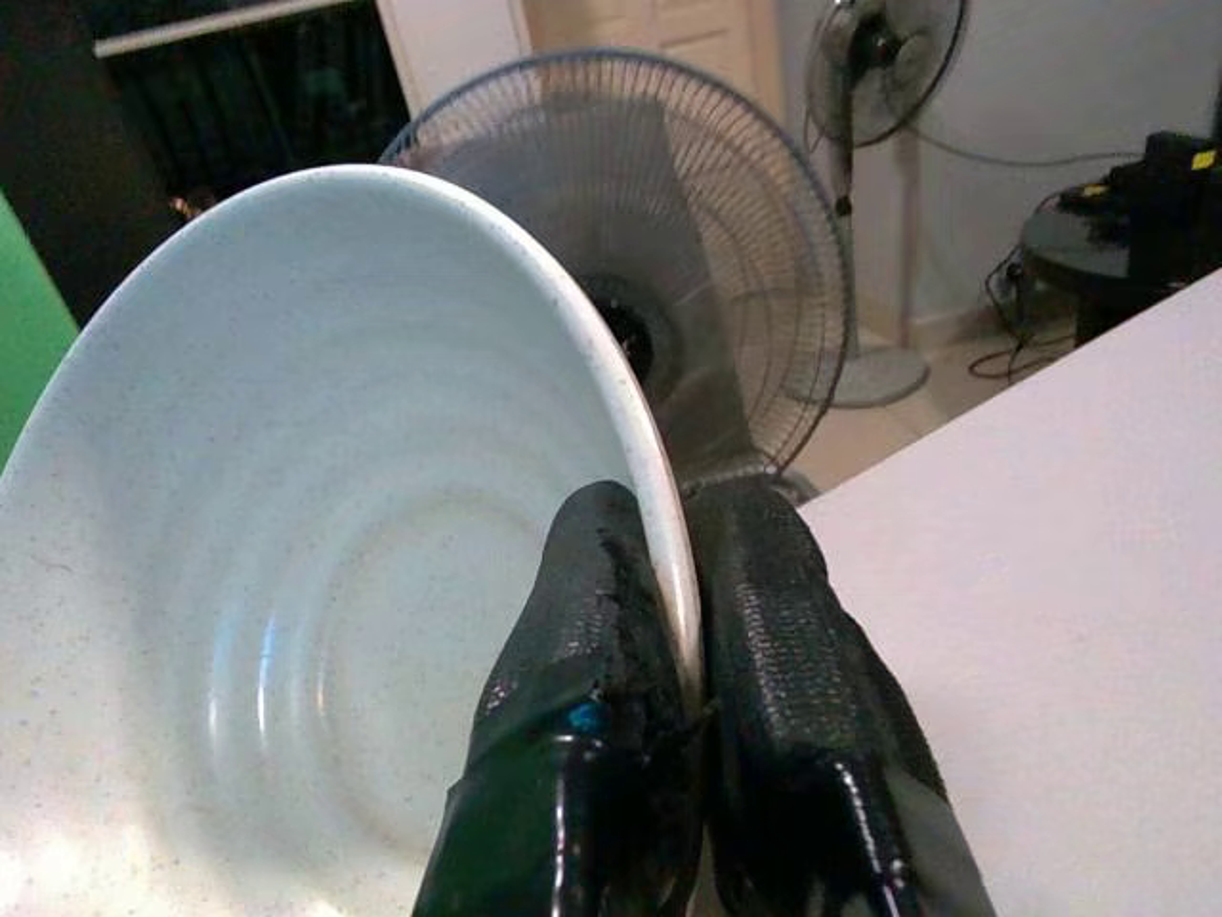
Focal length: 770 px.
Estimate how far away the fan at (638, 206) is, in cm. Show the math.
True size ≈ 37.6 cm
Endpoints: (507, 65), (823, 407)
Size in pixels = √((823 − 507)² + (407 − 65)²) = 466 px
Depth = focal length × true size ÷ size in pixels = 770 × 37.6 ÷ 466 = 62.1 cm
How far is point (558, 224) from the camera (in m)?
0.590
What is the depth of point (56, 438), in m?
0.146
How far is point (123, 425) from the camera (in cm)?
14.8
